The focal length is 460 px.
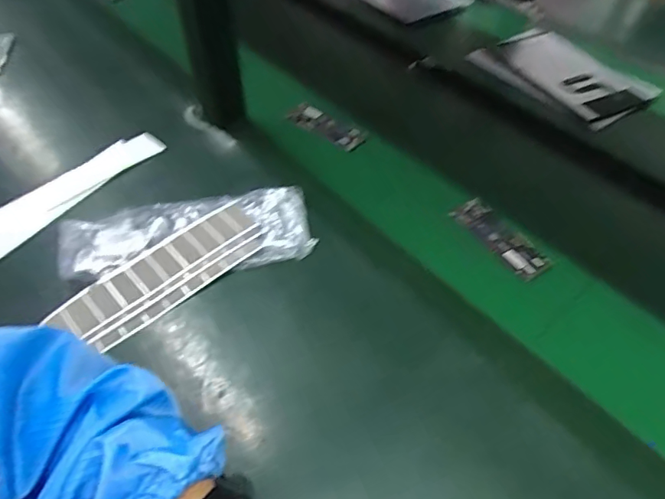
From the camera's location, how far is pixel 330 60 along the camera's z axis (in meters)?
1.277

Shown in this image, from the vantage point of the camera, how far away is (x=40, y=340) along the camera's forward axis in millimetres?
353

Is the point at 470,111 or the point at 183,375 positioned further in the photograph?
the point at 470,111

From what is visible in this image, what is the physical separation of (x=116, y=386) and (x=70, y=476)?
60 millimetres

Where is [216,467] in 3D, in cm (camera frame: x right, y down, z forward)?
(-7.5, 14.3, 31.3)

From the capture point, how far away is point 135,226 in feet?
1.699

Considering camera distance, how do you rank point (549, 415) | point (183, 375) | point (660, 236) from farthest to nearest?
1. point (660, 236)
2. point (183, 375)
3. point (549, 415)

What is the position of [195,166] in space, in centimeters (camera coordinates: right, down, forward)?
(-17.8, -10.9, 62.4)

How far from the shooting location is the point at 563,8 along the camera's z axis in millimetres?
1394

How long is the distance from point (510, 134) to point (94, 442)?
2.261 ft

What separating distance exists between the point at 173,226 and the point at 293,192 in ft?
0.444

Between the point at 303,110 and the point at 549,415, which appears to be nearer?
the point at 549,415

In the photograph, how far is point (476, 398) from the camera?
1.315ft

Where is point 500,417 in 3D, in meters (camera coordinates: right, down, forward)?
(0.144, 0.144, 0.388)

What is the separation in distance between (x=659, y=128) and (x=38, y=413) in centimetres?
82.7

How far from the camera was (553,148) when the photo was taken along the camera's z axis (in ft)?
2.320

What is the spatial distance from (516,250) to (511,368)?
0.156m

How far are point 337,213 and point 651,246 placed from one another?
0.500m

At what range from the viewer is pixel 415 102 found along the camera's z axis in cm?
78.0

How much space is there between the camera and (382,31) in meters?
1.188

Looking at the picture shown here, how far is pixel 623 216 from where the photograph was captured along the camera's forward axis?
0.681m

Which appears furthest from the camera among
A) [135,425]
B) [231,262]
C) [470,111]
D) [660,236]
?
[470,111]

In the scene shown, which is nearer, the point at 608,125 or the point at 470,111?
the point at 608,125
